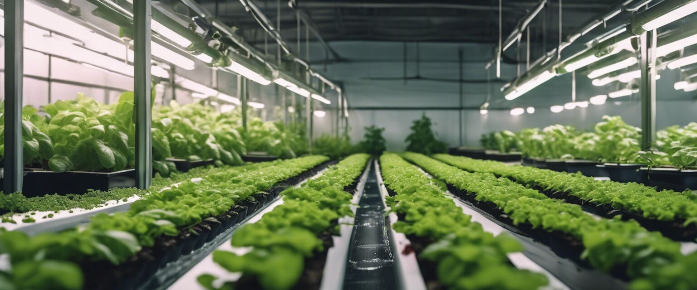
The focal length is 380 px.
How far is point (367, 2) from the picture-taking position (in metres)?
7.72

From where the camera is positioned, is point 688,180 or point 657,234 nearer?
point 657,234

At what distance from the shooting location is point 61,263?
2.48ft

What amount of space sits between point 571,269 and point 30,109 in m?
3.09

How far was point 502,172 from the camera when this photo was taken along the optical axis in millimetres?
3596

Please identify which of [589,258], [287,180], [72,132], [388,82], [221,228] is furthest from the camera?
[388,82]

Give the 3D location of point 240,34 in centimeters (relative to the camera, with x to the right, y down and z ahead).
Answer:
(-282, -289, 995)

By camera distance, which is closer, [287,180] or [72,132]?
[72,132]

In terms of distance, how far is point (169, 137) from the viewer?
3535 millimetres

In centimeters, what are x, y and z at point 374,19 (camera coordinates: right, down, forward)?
(66, -323, 979)

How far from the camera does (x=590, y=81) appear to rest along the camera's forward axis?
1202 centimetres

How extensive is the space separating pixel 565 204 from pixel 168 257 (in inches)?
63.3

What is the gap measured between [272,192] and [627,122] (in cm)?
1321

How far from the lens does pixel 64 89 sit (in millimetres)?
7016

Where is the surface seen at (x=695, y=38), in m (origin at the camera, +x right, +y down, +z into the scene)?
(2.63, -0.81, 2.89)

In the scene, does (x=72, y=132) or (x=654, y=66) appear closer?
(x=72, y=132)

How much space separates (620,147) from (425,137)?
715 cm

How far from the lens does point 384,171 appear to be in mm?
3732

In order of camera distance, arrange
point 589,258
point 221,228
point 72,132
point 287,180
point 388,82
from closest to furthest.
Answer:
point 589,258, point 221,228, point 72,132, point 287,180, point 388,82

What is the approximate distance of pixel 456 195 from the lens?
2844mm

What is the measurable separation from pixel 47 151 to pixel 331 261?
6.12 ft

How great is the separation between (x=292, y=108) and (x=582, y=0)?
7.45 m

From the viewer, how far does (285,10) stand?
8.85 m
